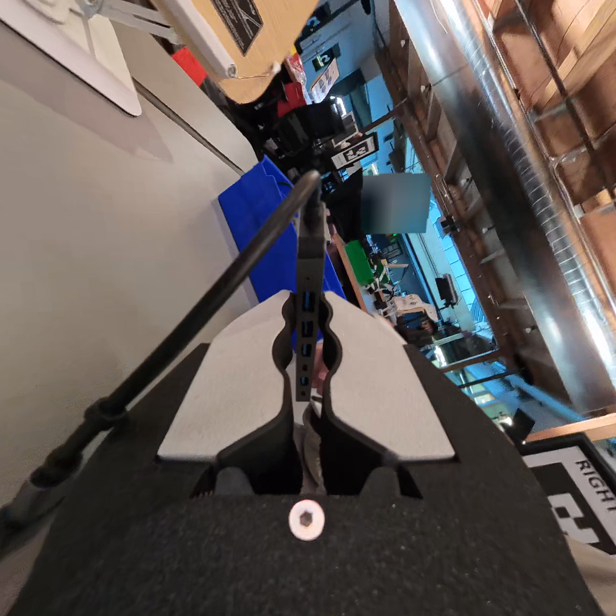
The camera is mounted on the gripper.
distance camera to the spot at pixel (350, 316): 107 mm.
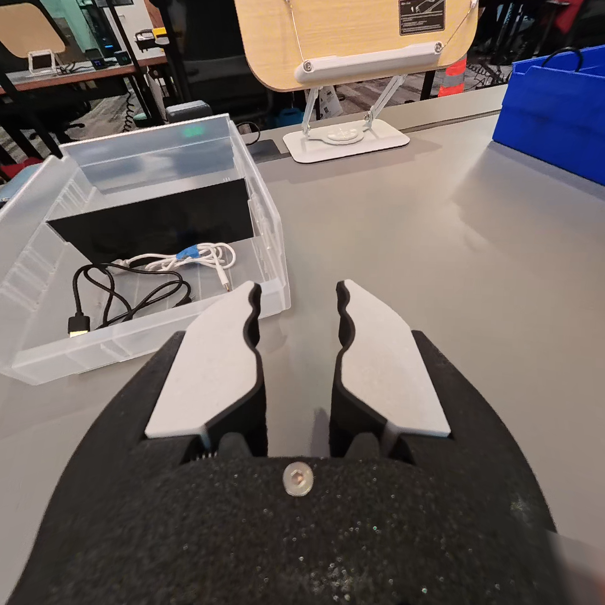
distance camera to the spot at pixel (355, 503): 46 mm.
